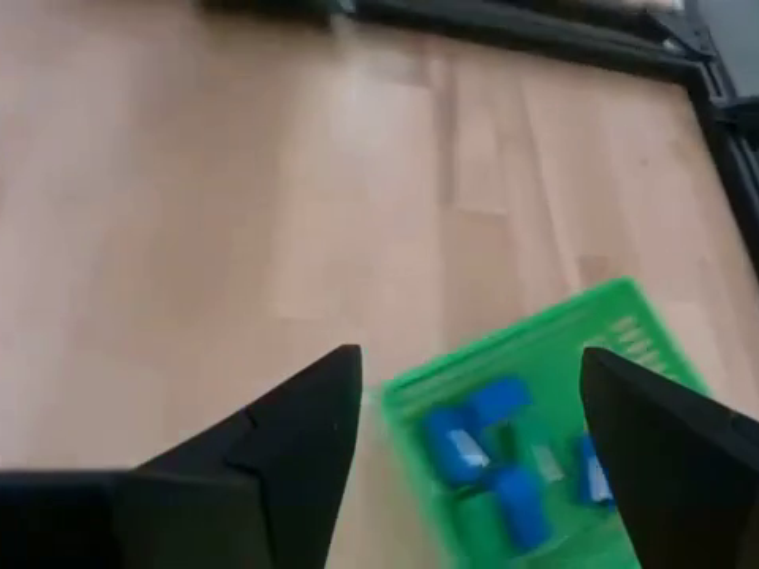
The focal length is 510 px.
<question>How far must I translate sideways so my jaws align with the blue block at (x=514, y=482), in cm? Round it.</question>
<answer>My estimate is 3 cm right.</answer>
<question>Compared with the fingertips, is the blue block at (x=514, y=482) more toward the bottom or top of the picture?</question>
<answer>The blue block at (x=514, y=482) is nearer the bottom of the picture than the fingertips.</answer>
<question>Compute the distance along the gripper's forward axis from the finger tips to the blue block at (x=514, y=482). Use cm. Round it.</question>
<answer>9 cm ahead.</answer>
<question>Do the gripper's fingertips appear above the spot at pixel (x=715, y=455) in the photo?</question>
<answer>Yes.</answer>
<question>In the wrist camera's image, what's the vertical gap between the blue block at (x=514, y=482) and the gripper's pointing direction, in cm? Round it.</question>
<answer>Offset is 11 cm down.</answer>
